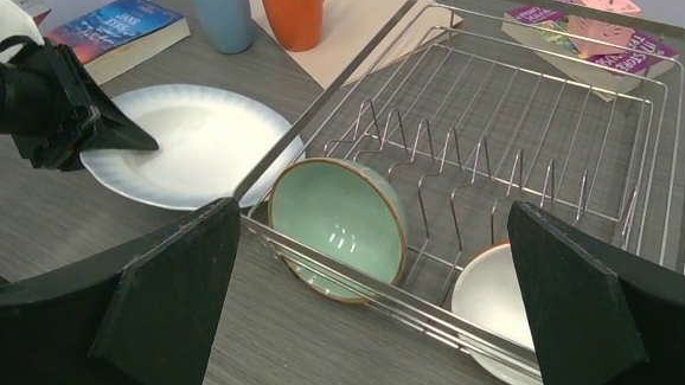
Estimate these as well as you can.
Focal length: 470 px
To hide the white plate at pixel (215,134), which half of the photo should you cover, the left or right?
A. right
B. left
B
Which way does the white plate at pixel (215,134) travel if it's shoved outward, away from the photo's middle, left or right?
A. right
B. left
B
